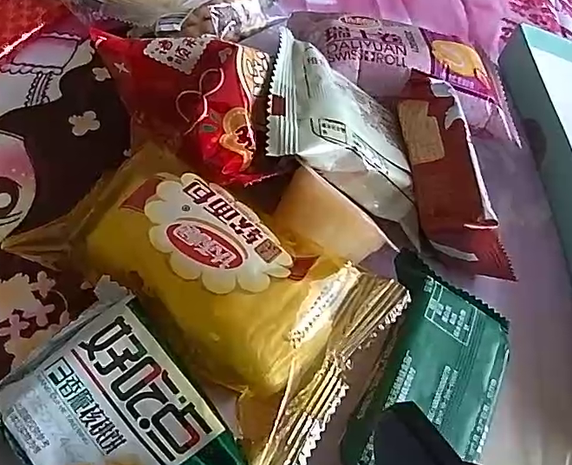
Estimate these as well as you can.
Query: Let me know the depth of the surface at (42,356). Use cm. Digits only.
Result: 13.1
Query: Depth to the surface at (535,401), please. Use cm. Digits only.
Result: 18.7
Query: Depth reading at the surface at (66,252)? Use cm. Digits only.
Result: 16.2
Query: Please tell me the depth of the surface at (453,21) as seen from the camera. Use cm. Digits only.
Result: 30.3
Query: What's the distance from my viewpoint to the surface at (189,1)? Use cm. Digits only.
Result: 22.7
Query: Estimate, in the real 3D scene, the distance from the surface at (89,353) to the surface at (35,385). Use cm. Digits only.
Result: 1.7
